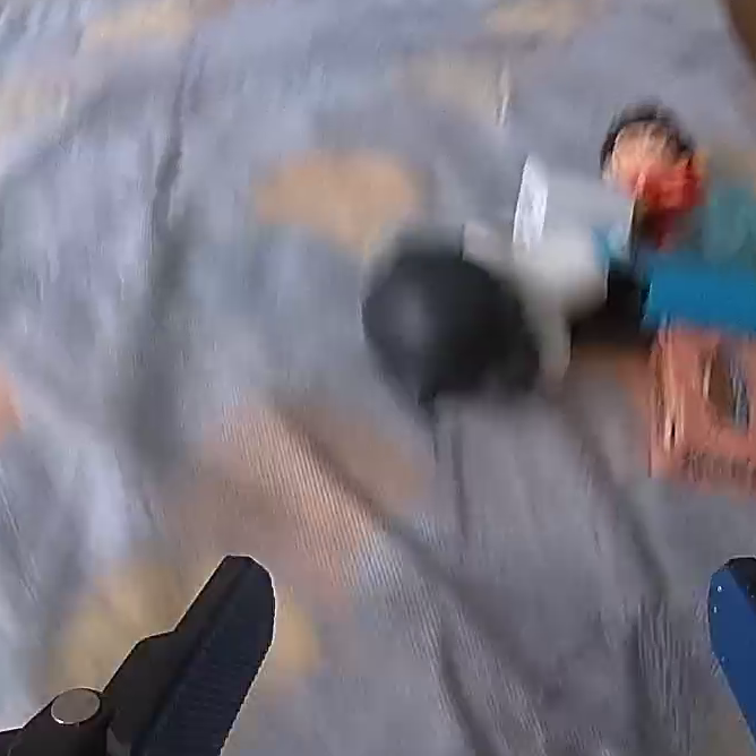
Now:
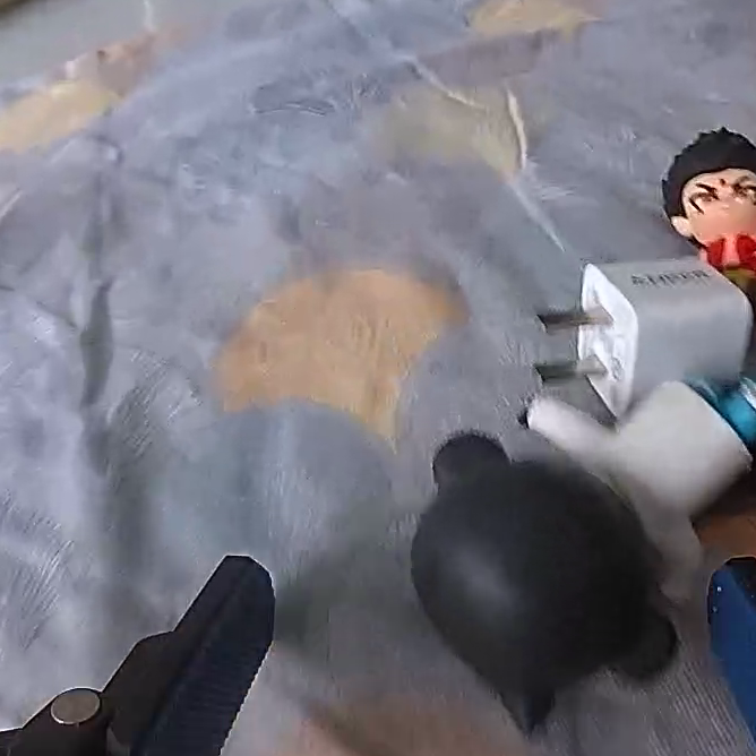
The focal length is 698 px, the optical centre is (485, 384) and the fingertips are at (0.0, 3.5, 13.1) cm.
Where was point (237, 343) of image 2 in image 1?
[268, 184]
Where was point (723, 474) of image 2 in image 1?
[590, 293]
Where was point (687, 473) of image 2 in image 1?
[563, 285]
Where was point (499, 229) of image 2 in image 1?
[473, 149]
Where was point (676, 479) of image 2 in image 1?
[554, 287]
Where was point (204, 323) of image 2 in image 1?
[247, 169]
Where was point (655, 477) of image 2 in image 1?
[539, 284]
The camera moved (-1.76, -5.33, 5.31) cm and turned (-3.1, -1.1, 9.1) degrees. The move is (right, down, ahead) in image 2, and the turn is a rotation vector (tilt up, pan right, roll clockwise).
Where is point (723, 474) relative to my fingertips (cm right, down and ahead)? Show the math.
In image 1: (590, 293)
Lens distortion: small
Corrected for the turn = (590, 293) rotated by (3.1, 1.1, -9.1) degrees = (586, 237)
Parallax in y = 237 − 474 = -237 px
Pixels from centre = 237 − 384 = -147 px
Depth = (focal length × move down − pixels from centre × move ahead) ÷ parallax = (698 × (-5.33) − (-147) × 5.31) ÷ (-237) = (-3720.34 − (-780.57)) ÷ (-237) = -2939.77 ÷ (-237) = 12.4 cm
Right of the camera ≈ 4.4 cm
Down from the camera ≈ 1.7 cm
Offset = (right, down, depth) − fingertips = (4.4, 1.7, 12.4) − (0.0, 3.5, 13.1) = (4.4, -1.8, -0.7) cm
Between the fingers? no
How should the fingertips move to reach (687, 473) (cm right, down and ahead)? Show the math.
In image 1: (563, 285)
Lens distortion: small
Corrected for the turn = (563, 285) rotated by (3.1, 1.1, -9.1) degrees = (557, 234)
Parallax in y = 234 − 473 = -239 px
Pixels from centre = 234 − 384 = -150 px
Depth = (focal length × move down − pixels from centre × move ahead) ÷ parallax = (698 × (-5.33) − (-150) × 5.31) ÷ (-239) = (-3720.34 − (-796.5)) ÷ (-239) = -2923.84 ÷ (-239) = 12.2 cm
Right of the camera ≈ 3.7 cm
Down from the camera ≈ 1.6 cm
Offset = (right, down, depth) − fingertips = (3.7, 1.6, 12.2) − (0.0, 3.5, 13.1) = (3.7, -1.9, -0.9) cm
Between the fingers? no
